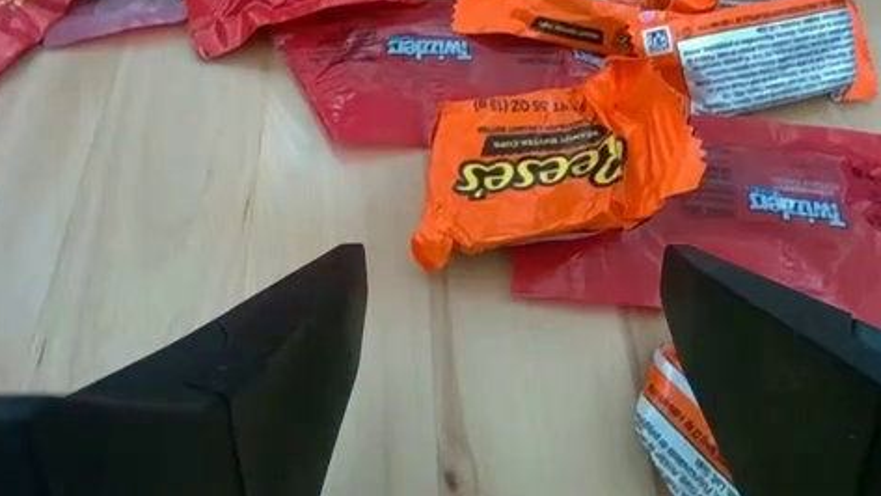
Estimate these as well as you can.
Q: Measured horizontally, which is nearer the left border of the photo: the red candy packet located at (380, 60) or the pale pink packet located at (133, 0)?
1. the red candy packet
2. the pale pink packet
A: 2
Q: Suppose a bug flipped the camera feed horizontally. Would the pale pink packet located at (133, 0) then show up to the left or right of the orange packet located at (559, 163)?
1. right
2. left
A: 1
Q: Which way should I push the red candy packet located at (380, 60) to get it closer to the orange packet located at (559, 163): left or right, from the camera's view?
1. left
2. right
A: 2
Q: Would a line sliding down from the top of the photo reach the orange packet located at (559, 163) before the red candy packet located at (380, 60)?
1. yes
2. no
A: 2
